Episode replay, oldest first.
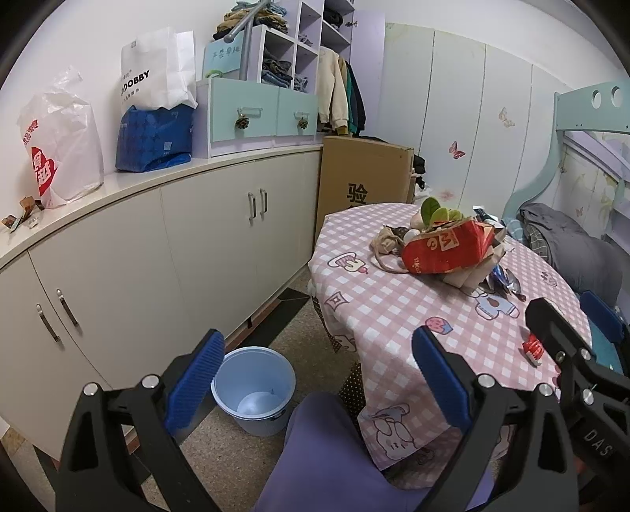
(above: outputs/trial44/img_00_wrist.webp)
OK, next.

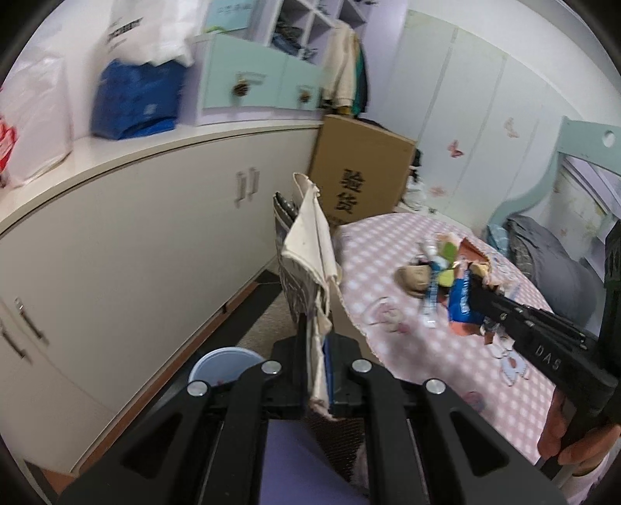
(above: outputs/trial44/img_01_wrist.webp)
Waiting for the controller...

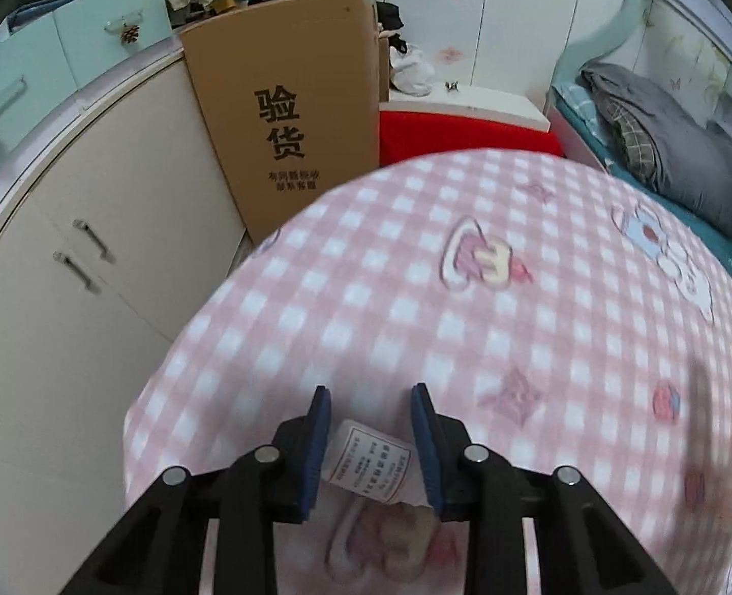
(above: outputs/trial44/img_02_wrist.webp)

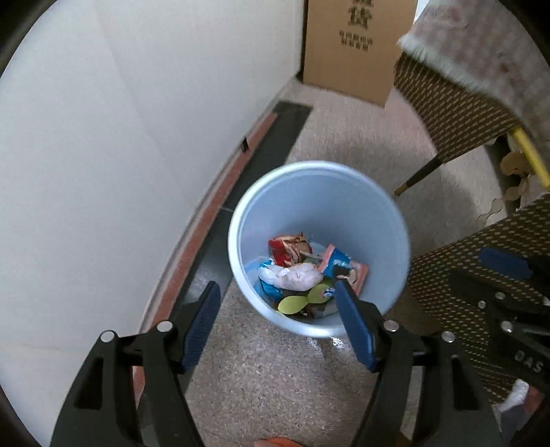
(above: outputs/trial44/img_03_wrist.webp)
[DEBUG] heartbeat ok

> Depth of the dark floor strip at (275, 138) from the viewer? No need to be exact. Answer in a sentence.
Seen from the camera, the dark floor strip at (275, 138) lies at a depth of 28 inches.
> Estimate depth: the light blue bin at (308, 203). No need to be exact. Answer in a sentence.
In this image, the depth of the light blue bin at (308, 203) is roughly 14 inches.
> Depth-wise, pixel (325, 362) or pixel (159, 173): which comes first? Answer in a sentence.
Pixel (325, 362) and pixel (159, 173) differ in depth, and the closer of them is pixel (159, 173).
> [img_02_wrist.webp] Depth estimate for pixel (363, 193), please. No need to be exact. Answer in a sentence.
The z-distance from the camera to pixel (363, 193) is 8 inches.
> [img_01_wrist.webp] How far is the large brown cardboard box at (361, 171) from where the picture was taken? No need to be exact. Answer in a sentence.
The camera depth at the large brown cardboard box at (361, 171) is 41 inches.
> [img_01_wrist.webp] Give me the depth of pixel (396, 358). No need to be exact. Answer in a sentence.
Looking through the camera, pixel (396, 358) is about 8 inches away.
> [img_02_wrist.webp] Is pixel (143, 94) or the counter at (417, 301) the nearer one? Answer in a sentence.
Looking at pixel (143, 94) and the counter at (417, 301), the camera sits closer to the counter at (417, 301).
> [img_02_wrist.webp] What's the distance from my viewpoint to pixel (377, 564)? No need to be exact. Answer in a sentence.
Pixel (377, 564) has a depth from the camera of 4 inches.
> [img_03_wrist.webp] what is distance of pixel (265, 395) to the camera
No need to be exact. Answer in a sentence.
The picture puts pixel (265, 395) at a depth of 15 inches.
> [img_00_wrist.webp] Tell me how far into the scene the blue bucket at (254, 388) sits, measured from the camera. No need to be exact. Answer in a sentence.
The blue bucket at (254, 388) sits 32 inches from the camera.
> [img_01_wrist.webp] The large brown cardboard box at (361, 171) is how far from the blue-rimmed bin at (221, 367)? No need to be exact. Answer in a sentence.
From the blue-rimmed bin at (221, 367) to the large brown cardboard box at (361, 171) it is 39 inches.
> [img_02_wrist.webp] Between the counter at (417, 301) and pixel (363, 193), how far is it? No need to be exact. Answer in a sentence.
Measured in 3D, the distance from pixel (363, 193) to the counter at (417, 301) is 3 inches.
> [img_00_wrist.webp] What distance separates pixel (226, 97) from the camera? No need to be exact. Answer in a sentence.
The picture puts pixel (226, 97) at a depth of 26 inches.
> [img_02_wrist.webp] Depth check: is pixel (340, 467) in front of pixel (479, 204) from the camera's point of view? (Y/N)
Y
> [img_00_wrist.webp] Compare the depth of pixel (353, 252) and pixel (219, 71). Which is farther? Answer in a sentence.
Checking pixel (353, 252) against pixel (219, 71), the farther from the camera turns out to be pixel (219, 71).
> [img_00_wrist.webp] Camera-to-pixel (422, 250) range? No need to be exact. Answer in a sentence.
The z-distance from the camera to pixel (422, 250) is 12 inches.
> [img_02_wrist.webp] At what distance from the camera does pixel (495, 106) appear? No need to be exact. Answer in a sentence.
The z-distance from the camera to pixel (495, 106) is 39 inches.
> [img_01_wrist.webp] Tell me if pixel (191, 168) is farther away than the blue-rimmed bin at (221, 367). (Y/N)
N
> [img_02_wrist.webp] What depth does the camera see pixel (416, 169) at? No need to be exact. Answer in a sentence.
Seen from the camera, pixel (416, 169) lies at a depth of 8 inches.
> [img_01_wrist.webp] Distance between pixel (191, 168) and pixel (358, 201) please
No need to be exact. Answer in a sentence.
Measured in 3D, the distance from pixel (191, 168) to pixel (358, 201) is 32 inches.
